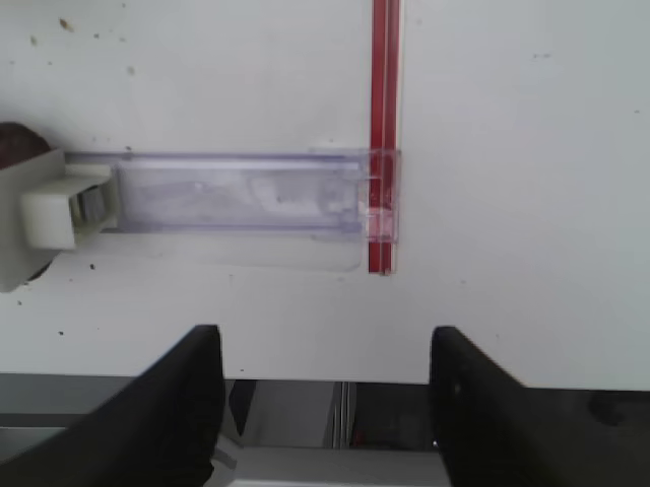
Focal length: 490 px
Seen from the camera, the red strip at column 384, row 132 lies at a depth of 19.9 centimetres.
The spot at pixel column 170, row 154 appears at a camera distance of 20.6 centimetres.
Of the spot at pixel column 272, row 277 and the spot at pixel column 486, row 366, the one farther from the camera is the spot at pixel column 272, row 277.
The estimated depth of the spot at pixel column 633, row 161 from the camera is 19.9 centimetres.
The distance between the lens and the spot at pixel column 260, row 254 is 21.9 centimetres.
